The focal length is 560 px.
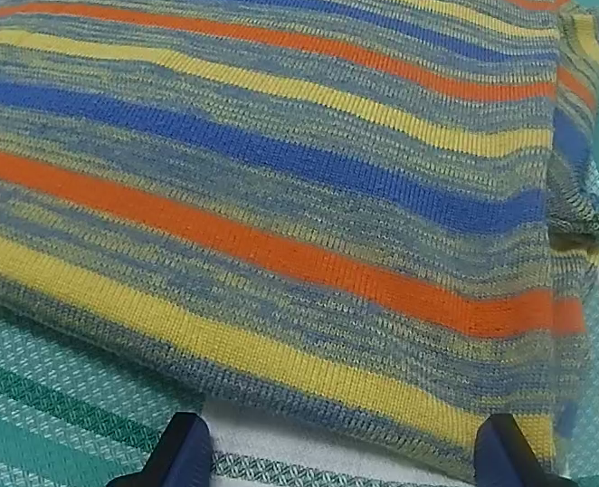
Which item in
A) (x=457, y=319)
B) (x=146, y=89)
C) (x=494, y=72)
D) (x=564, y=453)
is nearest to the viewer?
(x=564, y=453)

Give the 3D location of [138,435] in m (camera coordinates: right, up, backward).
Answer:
(-0.031, -0.035, -0.097)

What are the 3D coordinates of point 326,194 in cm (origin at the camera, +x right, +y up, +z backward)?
(0.6, 1.1, -13.0)

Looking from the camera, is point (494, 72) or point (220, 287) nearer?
point (220, 287)

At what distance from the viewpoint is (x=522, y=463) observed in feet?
0.273

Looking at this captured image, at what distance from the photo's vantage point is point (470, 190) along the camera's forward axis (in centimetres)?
13.6

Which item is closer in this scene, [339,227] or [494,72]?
[339,227]

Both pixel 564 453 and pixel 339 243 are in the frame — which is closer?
pixel 564 453

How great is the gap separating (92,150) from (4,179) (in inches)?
0.93

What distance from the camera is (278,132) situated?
139 mm

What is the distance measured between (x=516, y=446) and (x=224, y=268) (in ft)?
0.218

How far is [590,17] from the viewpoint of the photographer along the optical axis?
220 mm

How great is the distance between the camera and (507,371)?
103mm

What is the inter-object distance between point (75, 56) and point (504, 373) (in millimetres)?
143

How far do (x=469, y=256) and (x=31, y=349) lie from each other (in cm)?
9.8

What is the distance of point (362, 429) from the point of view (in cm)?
9.7

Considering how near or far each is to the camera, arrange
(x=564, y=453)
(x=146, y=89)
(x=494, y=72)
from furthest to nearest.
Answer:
(x=494, y=72), (x=146, y=89), (x=564, y=453)

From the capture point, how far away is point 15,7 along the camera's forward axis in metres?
0.176

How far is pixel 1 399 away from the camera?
9.7 centimetres

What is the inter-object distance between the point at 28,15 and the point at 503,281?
17.3cm

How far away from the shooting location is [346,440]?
0.322 ft

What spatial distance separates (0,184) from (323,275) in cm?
8.1

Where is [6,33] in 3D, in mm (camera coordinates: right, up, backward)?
(-99, 71, -159)
